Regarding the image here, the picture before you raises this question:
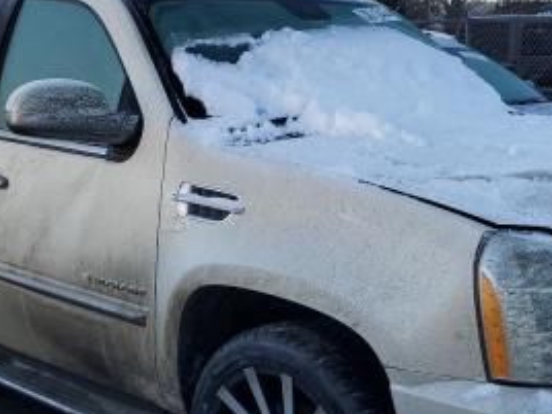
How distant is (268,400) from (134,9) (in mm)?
1471

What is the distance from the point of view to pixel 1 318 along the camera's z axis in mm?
3929

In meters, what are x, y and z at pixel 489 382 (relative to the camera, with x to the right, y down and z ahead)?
(0.50, 0.41, 2.34)

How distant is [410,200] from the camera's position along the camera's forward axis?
2554 millimetres

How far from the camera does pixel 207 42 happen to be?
140 inches

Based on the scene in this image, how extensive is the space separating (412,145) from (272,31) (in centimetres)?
91

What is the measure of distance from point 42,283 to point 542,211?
1.86 meters

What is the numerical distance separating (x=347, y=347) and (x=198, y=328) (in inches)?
23.4

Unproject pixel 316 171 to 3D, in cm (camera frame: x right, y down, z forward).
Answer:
(11, -9, 279)

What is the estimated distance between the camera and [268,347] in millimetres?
2786

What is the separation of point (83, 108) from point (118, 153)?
0.18m

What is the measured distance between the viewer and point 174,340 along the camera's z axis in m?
3.15

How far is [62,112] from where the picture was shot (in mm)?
3265

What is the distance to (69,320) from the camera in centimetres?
355

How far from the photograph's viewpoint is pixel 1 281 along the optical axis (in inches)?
150

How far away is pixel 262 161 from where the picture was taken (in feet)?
9.64

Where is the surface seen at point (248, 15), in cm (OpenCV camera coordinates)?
(-10, -70, 382)
